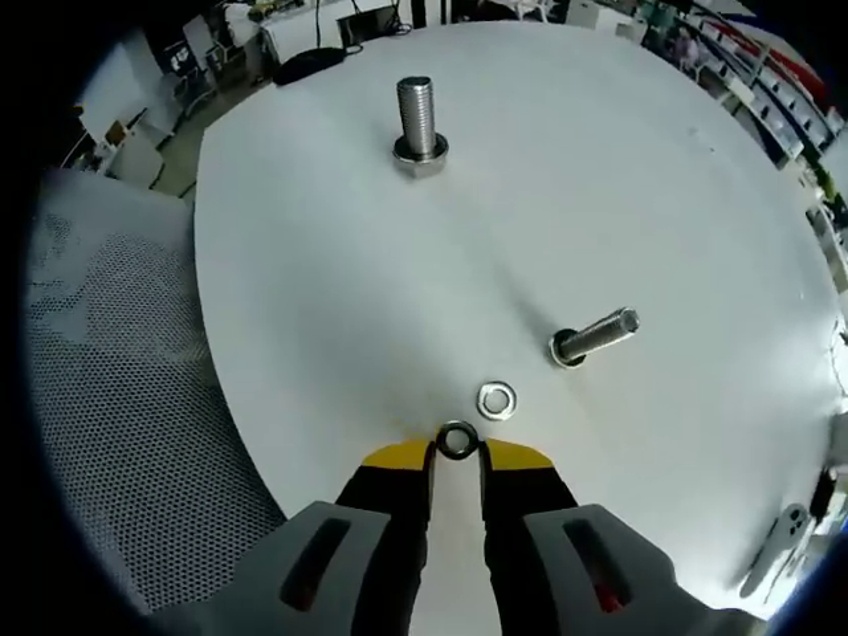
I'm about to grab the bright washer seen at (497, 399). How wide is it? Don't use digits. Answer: Two centimetres.
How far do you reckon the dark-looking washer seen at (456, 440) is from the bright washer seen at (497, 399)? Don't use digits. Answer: Three centimetres.
